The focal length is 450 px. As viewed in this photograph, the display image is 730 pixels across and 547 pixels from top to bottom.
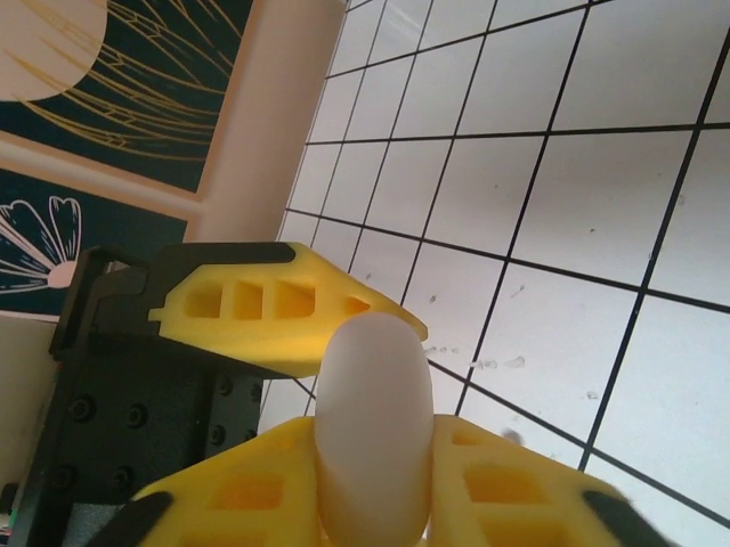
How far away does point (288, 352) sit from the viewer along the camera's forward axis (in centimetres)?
11.0

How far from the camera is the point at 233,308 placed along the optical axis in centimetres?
11.0

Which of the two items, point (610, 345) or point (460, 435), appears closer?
point (460, 435)

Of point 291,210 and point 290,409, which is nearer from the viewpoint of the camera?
point 290,409

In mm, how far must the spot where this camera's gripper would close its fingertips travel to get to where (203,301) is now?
56

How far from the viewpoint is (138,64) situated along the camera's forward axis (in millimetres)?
599

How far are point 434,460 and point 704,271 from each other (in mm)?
242

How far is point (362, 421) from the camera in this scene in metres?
0.076

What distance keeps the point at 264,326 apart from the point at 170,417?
0.152 ft

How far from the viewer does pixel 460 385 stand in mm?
355

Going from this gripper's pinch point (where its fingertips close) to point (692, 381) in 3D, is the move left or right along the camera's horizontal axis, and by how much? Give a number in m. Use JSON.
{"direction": "right", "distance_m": 0.172}

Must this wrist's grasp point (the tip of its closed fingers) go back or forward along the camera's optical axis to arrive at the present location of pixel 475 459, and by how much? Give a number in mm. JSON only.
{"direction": "back", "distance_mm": 22}

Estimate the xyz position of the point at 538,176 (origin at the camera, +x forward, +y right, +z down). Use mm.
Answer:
(339, 132, -77)

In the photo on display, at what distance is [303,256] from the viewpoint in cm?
11.2

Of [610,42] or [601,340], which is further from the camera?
[610,42]

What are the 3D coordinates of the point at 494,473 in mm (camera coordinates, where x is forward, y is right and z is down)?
(69, 20, 30)

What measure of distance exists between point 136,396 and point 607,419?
0.257 metres

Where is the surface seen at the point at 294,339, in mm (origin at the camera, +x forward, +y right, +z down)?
(106, -16, 14)

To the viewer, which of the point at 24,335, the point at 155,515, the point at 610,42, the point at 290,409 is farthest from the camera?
the point at 290,409

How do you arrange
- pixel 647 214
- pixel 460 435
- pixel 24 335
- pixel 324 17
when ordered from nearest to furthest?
pixel 460 435
pixel 24 335
pixel 647 214
pixel 324 17

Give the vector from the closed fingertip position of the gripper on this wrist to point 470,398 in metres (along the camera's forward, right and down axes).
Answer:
(0.252, 0.079, 0.058)

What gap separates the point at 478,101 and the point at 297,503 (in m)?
0.407

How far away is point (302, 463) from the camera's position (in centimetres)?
7.3

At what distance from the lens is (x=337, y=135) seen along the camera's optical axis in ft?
1.953

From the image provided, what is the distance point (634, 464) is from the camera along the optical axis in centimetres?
24.9

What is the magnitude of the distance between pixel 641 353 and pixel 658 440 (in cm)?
4.7

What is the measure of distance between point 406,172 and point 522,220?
16.0cm
